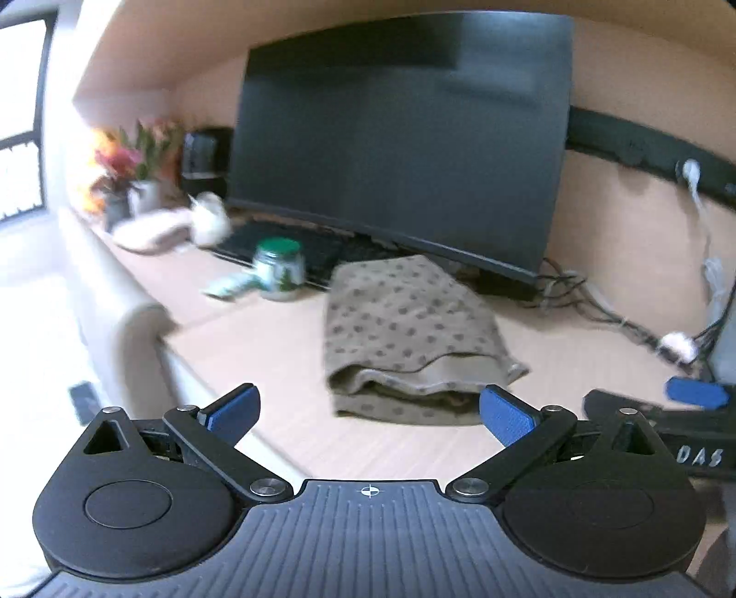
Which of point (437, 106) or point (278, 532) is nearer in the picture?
point (278, 532)

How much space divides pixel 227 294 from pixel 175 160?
978 mm

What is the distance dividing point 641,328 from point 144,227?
3.591 feet

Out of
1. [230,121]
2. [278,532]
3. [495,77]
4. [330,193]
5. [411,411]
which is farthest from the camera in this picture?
[230,121]

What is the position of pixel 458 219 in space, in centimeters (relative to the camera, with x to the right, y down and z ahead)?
(12.8, -12.5, 47.7)

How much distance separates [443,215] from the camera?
1.605 feet

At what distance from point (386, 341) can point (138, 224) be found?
0.727 metres

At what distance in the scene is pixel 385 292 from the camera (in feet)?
1.349

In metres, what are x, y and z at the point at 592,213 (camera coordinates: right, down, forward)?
(0.405, -0.169, 0.517)

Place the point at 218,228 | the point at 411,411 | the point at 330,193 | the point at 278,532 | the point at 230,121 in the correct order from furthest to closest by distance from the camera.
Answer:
the point at 230,121
the point at 218,228
the point at 330,193
the point at 411,411
the point at 278,532

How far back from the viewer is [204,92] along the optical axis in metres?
1.089

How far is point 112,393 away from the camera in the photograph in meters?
0.432

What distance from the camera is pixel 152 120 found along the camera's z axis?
117.6 cm

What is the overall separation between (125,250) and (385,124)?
2.181 feet

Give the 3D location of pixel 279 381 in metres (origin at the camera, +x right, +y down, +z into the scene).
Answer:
(-0.096, 0.081, 0.355)

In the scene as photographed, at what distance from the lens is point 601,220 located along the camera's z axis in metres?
0.509

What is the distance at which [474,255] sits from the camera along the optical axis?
47.6 cm

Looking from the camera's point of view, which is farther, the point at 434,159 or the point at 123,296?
the point at 434,159

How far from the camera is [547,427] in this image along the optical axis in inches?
3.27

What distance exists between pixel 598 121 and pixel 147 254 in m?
0.957

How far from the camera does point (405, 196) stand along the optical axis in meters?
0.516

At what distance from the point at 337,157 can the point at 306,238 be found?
0.534 feet

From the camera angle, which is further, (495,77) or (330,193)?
(330,193)
